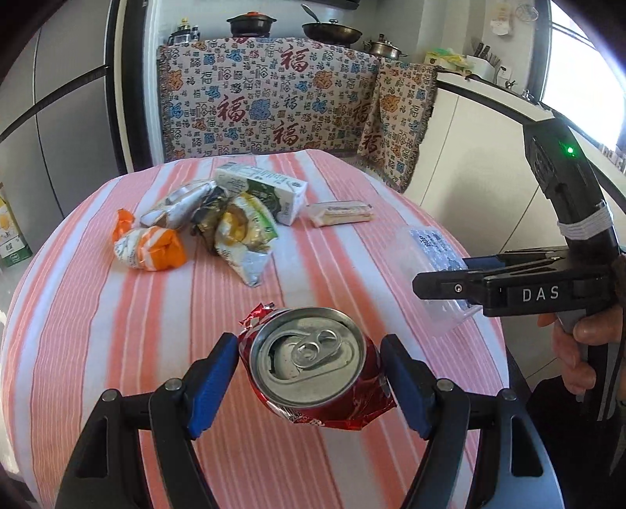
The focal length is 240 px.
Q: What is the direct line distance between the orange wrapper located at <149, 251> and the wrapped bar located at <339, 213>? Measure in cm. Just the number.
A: 21.6
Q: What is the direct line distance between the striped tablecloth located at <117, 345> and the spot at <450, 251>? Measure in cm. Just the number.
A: 29.4
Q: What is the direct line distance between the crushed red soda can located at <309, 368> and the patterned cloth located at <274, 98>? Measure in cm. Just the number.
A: 103.0
